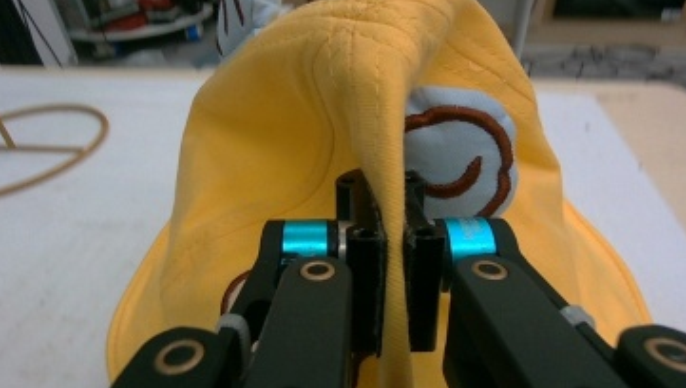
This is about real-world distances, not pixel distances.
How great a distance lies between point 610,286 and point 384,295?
182mm

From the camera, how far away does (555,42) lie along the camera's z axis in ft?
7.707

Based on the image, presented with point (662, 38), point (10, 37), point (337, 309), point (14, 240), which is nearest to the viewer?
point (337, 309)

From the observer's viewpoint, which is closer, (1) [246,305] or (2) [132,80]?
(1) [246,305]

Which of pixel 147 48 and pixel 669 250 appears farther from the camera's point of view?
pixel 147 48

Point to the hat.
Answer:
(331, 97)

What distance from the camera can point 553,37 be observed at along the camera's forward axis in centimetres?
233.9

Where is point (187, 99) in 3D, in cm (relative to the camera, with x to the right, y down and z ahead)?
(-16.3, -9.8, 42.3)

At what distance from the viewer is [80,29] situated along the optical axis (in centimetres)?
247.5

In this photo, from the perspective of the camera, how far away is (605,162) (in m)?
0.308

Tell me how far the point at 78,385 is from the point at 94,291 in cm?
5.7

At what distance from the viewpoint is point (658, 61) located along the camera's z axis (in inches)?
82.80

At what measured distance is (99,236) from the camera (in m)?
0.264

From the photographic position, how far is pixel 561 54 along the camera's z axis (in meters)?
2.233

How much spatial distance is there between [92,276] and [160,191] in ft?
0.269

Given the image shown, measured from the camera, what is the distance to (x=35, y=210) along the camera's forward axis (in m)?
0.289

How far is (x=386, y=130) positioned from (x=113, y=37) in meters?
2.914

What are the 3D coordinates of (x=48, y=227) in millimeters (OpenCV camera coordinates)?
(-200, 23, 273)
